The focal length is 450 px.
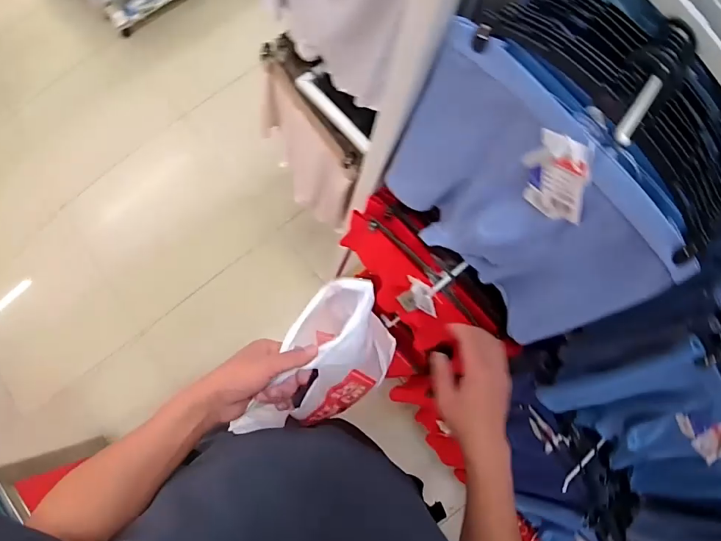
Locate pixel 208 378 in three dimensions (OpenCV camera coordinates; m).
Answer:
(-0.145, 0.108, 0.419)

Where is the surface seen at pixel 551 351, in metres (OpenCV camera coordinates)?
(0.303, 0.125, 0.653)

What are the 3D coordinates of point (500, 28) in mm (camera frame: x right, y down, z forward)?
(129, -191, 326)

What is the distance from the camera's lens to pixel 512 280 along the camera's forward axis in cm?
55.3

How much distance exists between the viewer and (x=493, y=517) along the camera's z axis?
0.402 m

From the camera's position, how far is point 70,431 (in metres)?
1.462

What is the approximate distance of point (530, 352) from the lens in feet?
2.177

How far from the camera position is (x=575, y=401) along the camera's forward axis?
0.611 metres

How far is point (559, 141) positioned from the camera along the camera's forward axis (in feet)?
1.149

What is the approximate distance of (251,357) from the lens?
453 millimetres

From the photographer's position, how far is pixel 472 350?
48.6cm

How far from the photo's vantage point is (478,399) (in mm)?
454
